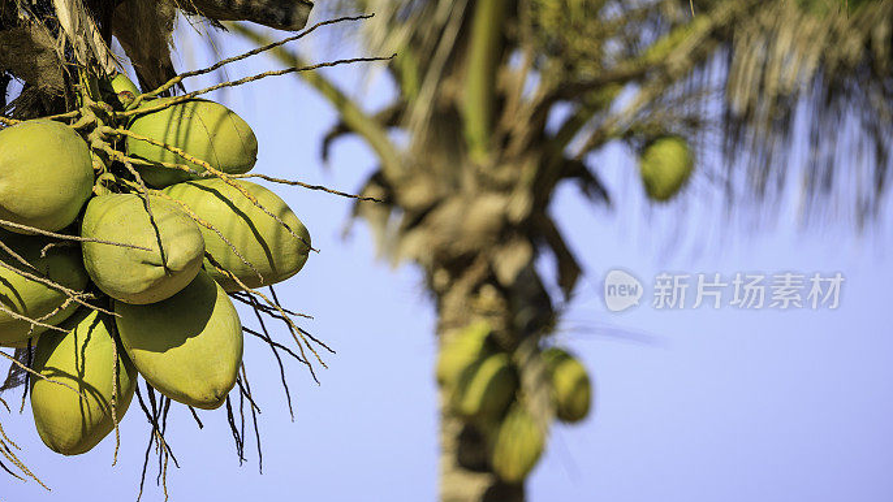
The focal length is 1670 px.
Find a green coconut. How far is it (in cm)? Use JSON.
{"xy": [9, 288], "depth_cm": 240.2}
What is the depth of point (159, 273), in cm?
232.5
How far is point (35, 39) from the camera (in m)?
2.484
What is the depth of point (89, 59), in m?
2.527
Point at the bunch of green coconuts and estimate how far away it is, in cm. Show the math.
Pixel: (119, 258)
Edges: (9, 346), (254, 138)
Size in the image = sqrt((254 - 9)^2 + (346 - 138)^2) = 321 px
Physical size: about 47.1 cm
Depth = focal length * physical size / size in the image = 1670 * 47.1 / 321 = 245.0 cm
